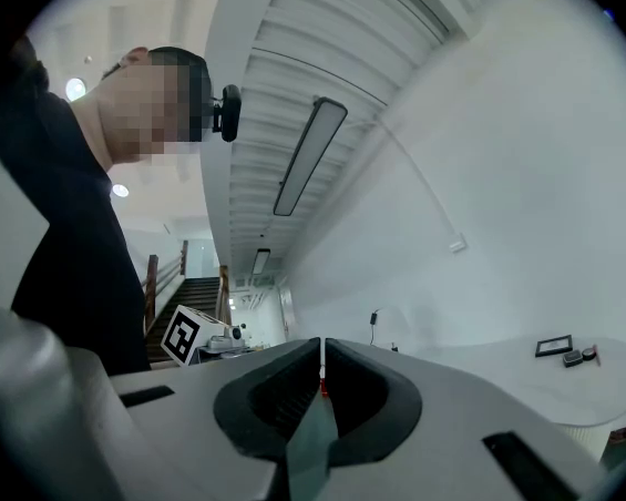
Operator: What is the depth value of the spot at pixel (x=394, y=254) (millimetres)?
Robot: 1148 millimetres
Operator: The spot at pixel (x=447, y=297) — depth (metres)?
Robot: 0.779 metres
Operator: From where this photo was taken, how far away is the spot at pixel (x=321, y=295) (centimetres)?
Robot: 215.5 centimetres
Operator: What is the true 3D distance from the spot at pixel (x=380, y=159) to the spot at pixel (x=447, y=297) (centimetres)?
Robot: 115.2 centimetres
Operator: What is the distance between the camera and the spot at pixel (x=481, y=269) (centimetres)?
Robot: 61.3 centimetres
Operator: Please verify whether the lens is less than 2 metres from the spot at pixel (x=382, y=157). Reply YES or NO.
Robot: YES
